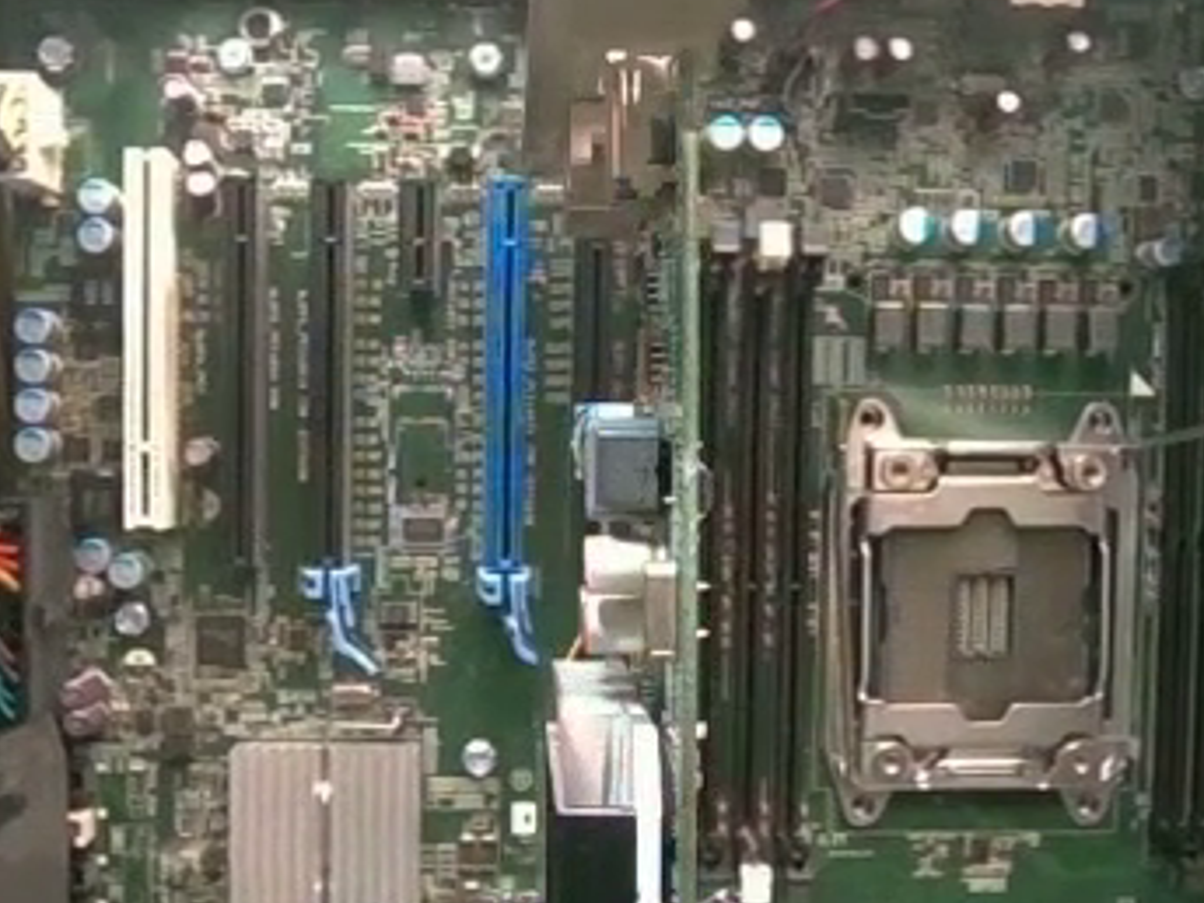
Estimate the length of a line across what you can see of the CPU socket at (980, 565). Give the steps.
Physical span ≈ 8.5 cm
Edge pixels: (976, 791), (983, 441)
Apparent span = √((983 - 976)² + (791 - 441)²) = 350 px
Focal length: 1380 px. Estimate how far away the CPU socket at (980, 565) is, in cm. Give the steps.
Depth = focal length · physical span / apparent span = 1380 · 8.5 / 350 = 33.5 cm
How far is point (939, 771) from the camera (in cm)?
33.2
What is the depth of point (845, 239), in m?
0.328
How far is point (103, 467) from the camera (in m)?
0.323
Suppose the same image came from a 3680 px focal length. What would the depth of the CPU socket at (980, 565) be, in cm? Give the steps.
Depth = focal length · physical span / apparent span = 3680 · 8.5 / 350 = 89.4 cm
